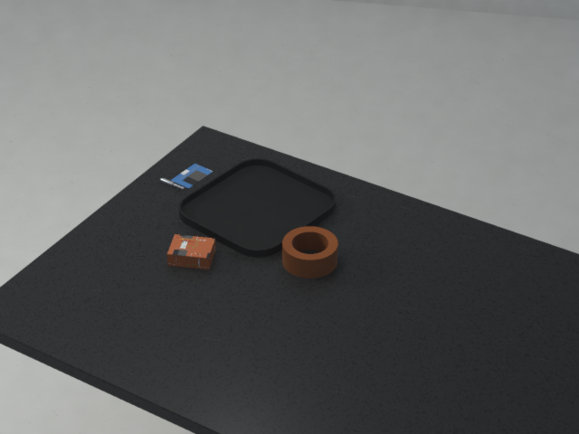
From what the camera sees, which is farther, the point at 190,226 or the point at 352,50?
the point at 352,50

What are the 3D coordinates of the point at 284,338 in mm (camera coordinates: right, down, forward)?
(-10, 236, 2565)

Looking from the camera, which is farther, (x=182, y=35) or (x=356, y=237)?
(x=182, y=35)

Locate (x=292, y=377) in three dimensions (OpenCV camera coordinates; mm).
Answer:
(6, 301, 2477)

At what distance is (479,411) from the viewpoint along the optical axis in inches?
94.66

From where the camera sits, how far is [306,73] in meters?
5.193

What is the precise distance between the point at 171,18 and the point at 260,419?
11.237 ft

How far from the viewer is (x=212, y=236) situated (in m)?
2.822

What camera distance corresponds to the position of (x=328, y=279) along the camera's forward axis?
271.2 centimetres

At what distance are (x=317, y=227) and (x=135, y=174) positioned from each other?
195.0cm

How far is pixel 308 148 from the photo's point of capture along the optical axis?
4.759m

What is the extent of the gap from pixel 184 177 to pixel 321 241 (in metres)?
0.415

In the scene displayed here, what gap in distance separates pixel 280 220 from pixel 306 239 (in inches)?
4.74

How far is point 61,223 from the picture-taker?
4389 mm

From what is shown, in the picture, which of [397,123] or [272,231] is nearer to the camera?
[272,231]

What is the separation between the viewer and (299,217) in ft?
9.457

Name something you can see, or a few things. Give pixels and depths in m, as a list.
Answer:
- box (191,251): 2.736 m
- tray (256,206): 2.915 m

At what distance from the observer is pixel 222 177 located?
2989 millimetres
